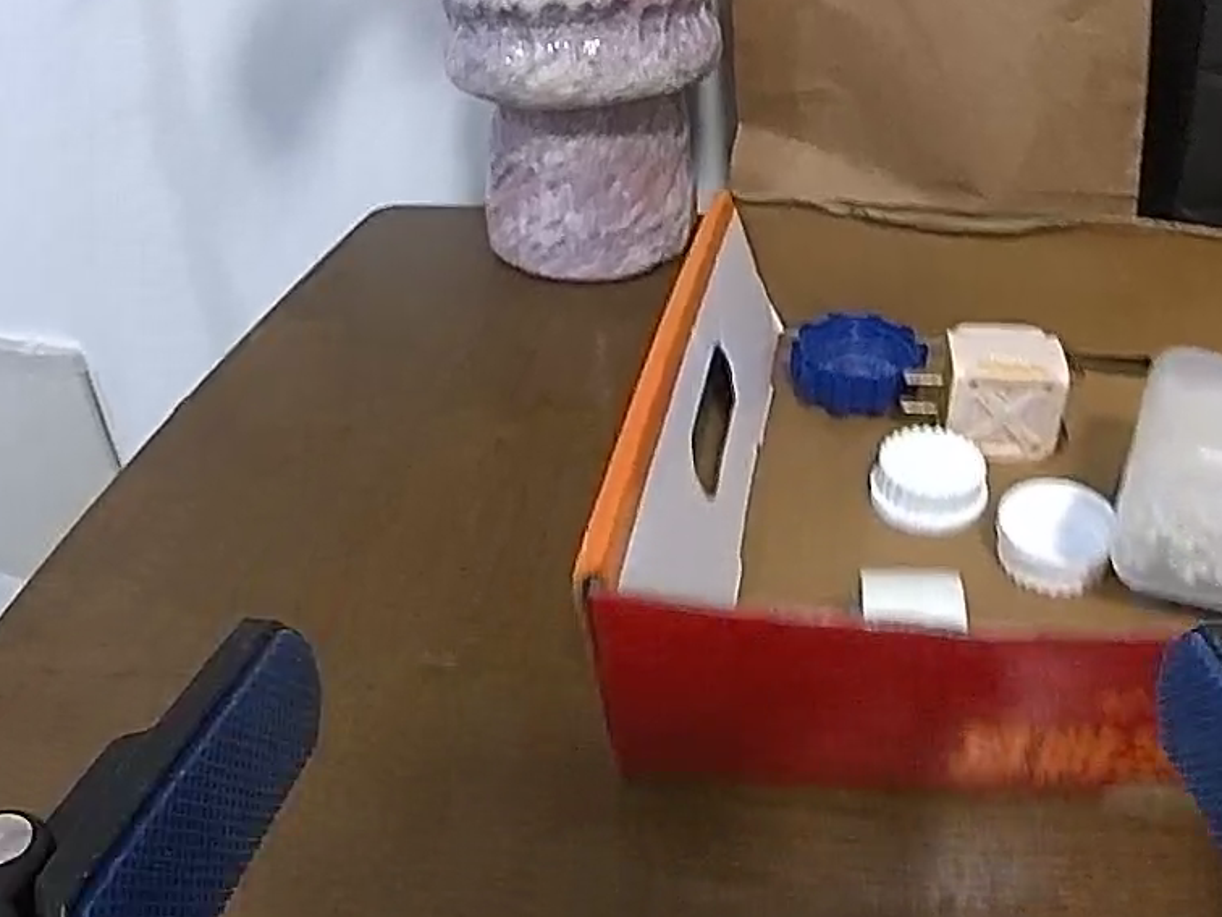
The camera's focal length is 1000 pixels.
Q: Thinking about their actual sizes, which is smaller, the vase or the white lid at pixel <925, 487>?
[a] the vase [b] the white lid
A: b
Q: right or left: where does the white lid have to go to get to the cardboard box at pixel <728, 539>?
[a] left [b] right
A: a
Q: The vase remains still. In the picture, must the cardboard box at pixel <728, 539> travel down or up to get to it?
[a] down [b] up
A: b
Q: The white lid won't move. To reach it, does the vase go up or down in the image?
[a] up [b] down
A: b
Q: I need the white lid at the vase. Do I move it left or right in the picture?
[a] left [b] right
A: a
